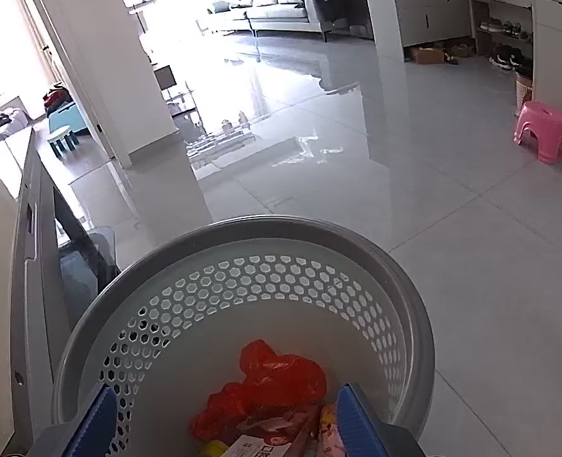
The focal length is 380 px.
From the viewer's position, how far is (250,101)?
2.870m

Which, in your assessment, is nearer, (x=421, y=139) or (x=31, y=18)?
(x=421, y=139)

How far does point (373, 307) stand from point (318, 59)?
3.724 meters

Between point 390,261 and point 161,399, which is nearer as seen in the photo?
point 390,261

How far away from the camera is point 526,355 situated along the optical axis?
0.899m

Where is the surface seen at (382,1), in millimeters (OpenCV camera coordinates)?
(958, -2064, 2901)

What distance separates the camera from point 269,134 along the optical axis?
230.2cm

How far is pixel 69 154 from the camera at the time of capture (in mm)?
3000

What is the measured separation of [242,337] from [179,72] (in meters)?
4.380

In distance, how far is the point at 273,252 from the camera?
0.339m

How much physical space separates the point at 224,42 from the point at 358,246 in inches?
232.81

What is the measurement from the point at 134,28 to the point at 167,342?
2.279m

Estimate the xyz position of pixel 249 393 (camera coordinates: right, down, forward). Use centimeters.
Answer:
(-3.2, 18.1, 39.1)

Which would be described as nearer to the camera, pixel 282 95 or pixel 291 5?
pixel 282 95

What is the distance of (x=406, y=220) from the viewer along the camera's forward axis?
1447 millimetres

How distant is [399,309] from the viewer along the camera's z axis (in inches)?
9.36

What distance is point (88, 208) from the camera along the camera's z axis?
6.767 feet
